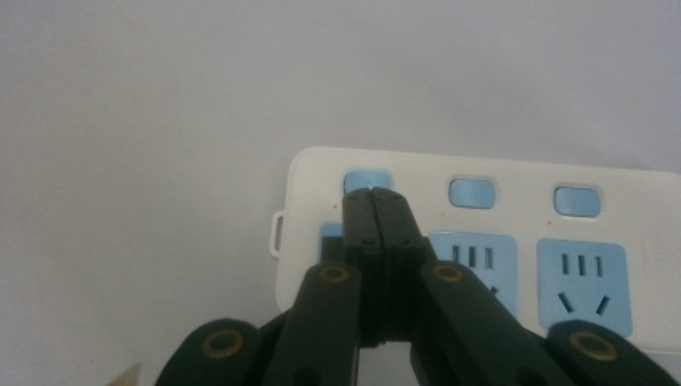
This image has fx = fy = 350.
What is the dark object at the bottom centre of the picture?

A black robot gripper

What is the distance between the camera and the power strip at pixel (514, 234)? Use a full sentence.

The camera is separated from the power strip at pixel (514, 234) by 134 mm.

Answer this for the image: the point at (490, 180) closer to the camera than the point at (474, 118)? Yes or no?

Yes.

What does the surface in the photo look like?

A plain, light grey surface

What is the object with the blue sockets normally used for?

It is used to plug several electrical devices into one power supply.

